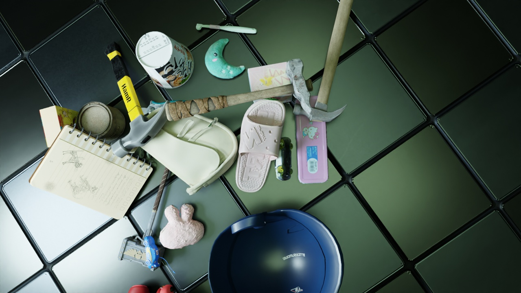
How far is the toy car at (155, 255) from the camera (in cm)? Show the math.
Opposite edges: (144, 237), (160, 265)
Physical size ~ 7.4 cm
Size in pixels = sqrt((160 - 144)**2 + (265 - 237)**2) = 32 px
Focal length ~ 370 px
Depth = focal length * physical size / size in pixels = 370 * 7.4 / 32 = 85.6 cm
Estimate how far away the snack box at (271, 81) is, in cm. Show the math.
Opposite edges: (250, 89), (290, 81)
Physical size ~ 9.8 cm
Size in pixels = sqrt((290 - 250)**2 + (89 - 81)**2) = 41 px
Depth = focal length * physical size / size in pixels = 370 * 9.8 / 41 = 88.4 cm
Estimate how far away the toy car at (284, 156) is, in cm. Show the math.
Opposite edges: (284, 136), (283, 180)
Physical size ~ 10.5 cm
Size in pixels = sqrt((284 - 283)**2 + (180 - 136)**2) = 44 px
Depth = focal length * physical size / size in pixels = 370 * 10.5 / 44 = 88.3 cm
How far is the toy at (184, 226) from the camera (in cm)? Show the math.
Opposite edges: (183, 204), (183, 247)
Physical size ~ 10.5 cm
Size in pixels = 247 - 204 = 43 px
Depth = focal length * physical size / size in pixels = 370 * 10.5 / 43 = 90.3 cm
